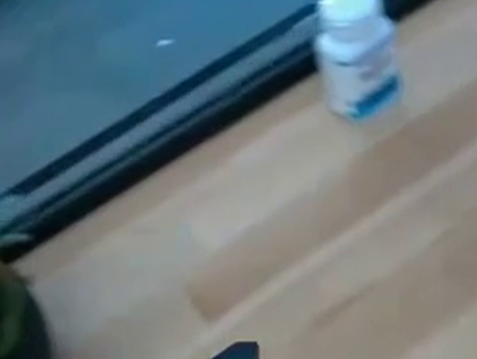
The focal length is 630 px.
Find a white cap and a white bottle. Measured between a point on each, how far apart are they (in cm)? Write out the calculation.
White cap: at (349, 6), depth ≈ 41.6 cm
White bottle: at (353, 45), depth ≈ 42.1 cm
Gap across the image ≈ 2.4 cm
Depth gap = 42.1 - 41.6 = 0.5 cm
Distance = √(gap across the image² + depth gap²) = √(2.4² + 0.5²) = 2.5 cm
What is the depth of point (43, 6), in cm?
253.3
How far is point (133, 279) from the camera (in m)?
0.425
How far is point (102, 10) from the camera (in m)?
2.419
